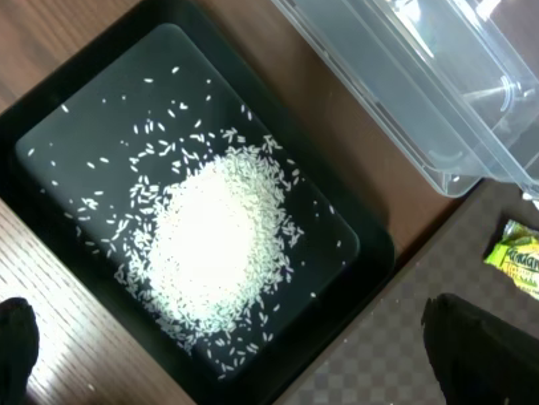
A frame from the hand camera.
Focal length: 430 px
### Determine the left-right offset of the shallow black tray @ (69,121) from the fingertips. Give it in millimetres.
Just about 119 millimeters left.

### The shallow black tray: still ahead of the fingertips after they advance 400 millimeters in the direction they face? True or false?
false

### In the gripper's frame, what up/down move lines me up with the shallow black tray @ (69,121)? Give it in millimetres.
Move 40 millimeters down.

